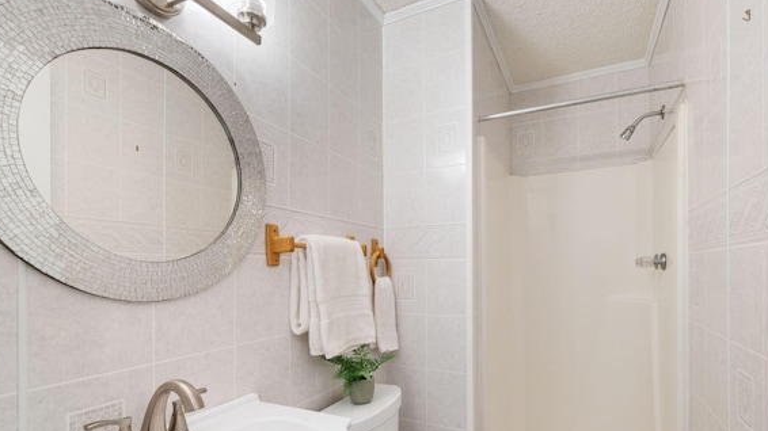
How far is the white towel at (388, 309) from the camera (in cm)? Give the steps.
Opposite edges: (382, 275), (388, 353)
Actual span ≈ 31.1 cm
Span in the image = √((388 − 382)² + (353 − 275)²) = 78 px
Focal length ≈ 390 px
Depth = focal length × actual span ÷ span in the image = 390 × 31.1 ÷ 78 = 155.5 cm
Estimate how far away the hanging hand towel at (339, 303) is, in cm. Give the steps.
Opposite edges: (334, 236), (340, 355)
Actual span ≈ 38.7 cm
Span in the image = √((340 − 334)² + (355 − 236)²) = 119 px
Depth = focal length × actual span ÷ span in the image = 390 × 38.7 ÷ 119 = 126.8 cm
